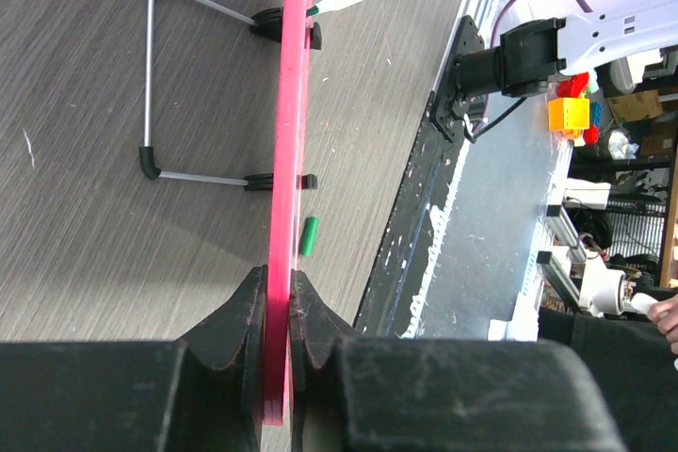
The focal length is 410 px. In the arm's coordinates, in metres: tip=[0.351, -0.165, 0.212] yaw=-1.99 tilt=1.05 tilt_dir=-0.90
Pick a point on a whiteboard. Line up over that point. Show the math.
Whiteboard: pixel (289, 142)
Spot straight below the gripper: (113, 253)
Gap right in the image: about -0.016 m, after correcting for the viewing angle (in raw pixels, the point is right of the landing spot)
Gap up in the image: about 0.042 m
Image right, in the arm's axes = (cos(yaw), sin(yaw)) = (cos(-1.99), sin(-1.99)) = (-0.407, -0.913)
Image up, in the arm's axes = (-sin(yaw), cos(yaw)) = (0.913, -0.407)
Move = gap right * image right + gap up * image up = -0.016 * (-0.407, -0.913) + 0.042 * (0.913, -0.407) = (0.045, -0.002) m
Goal = tip + move = (0.351, -0.165) + (0.045, -0.002) = (0.396, -0.167) m
Distance to move = sqrt(0.045^2 + (-0.002)^2) = 0.045 m
Lined up before moving (within 0.02 m)? 0.045 >= 0.02, so no
